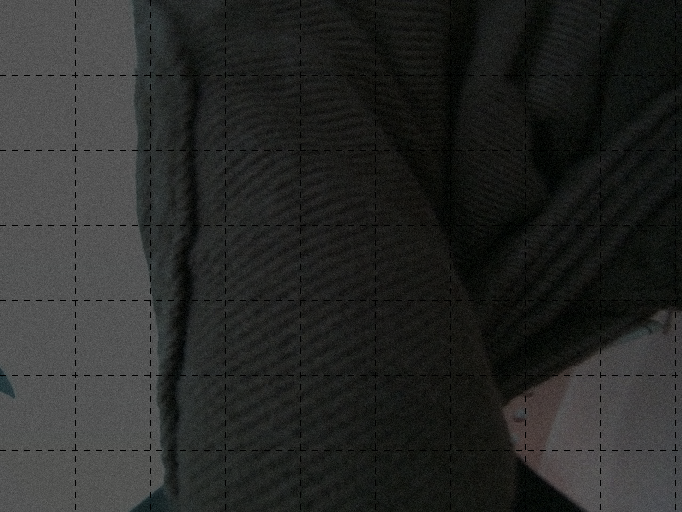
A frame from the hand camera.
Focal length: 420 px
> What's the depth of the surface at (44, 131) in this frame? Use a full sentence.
Seen from the camera, the surface at (44, 131) lies at a depth of 202 millimetres.
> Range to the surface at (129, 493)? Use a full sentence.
From the lens, the surface at (129, 493) is about 224 millimetres away.
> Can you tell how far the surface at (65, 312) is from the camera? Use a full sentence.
From the lens, the surface at (65, 312) is about 212 millimetres away.
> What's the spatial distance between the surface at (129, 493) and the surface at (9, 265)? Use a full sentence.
The segment joining the surface at (129, 493) and the surface at (9, 265) has a length of 135 millimetres.
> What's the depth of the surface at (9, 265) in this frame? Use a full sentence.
The distance from the camera to the surface at (9, 265) is 208 millimetres.
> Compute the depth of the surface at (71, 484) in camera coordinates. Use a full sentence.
In this image, the depth of the surface at (71, 484) is roughly 222 millimetres.
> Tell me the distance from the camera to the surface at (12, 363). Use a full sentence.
Relative to the camera, the surface at (12, 363) sits at a depth of 213 millimetres.
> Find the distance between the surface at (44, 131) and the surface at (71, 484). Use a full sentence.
Going straight from the surface at (44, 131) to the surface at (71, 484) covers 184 millimetres.
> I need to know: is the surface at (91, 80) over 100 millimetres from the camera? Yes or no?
yes
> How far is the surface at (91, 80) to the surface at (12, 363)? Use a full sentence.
The distance from the surface at (91, 80) to the surface at (12, 363) is 149 millimetres.
